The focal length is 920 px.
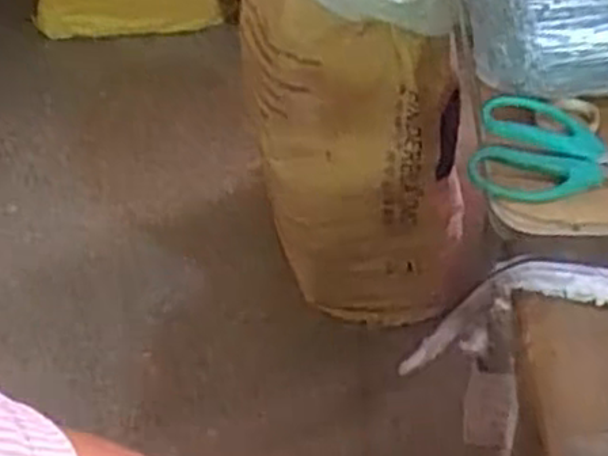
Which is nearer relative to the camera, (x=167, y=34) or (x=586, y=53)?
(x=586, y=53)

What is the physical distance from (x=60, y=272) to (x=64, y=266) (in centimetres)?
1.1

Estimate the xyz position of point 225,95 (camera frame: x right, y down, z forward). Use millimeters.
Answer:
(-144, -248, 1728)

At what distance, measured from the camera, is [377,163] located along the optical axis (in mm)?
1116

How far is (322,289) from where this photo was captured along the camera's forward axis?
1.321m

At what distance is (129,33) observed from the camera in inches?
68.39

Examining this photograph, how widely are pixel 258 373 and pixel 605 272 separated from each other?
30.61 inches

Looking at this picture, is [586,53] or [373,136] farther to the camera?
[373,136]

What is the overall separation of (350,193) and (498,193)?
0.530 meters

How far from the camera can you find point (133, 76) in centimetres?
180.8

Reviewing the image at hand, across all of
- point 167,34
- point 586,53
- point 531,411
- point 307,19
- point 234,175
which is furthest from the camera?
point 167,34

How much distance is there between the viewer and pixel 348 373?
49.58 inches

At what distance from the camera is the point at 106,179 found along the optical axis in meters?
1.561

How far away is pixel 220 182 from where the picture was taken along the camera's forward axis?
4.961ft

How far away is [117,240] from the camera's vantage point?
1.470 m

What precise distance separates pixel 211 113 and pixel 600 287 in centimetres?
118.7

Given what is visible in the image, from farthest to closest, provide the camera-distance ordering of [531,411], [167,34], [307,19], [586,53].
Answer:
[167,34], [307,19], [586,53], [531,411]

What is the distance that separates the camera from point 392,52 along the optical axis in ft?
3.507

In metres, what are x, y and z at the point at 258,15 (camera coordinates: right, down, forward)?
(-0.056, -0.262, 1.134)

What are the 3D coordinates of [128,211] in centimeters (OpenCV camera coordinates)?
(-28.1, -2.9, 151.2)

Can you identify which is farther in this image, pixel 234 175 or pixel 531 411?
pixel 234 175

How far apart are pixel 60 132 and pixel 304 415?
27.93 inches

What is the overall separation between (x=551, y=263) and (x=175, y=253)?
3.002 ft
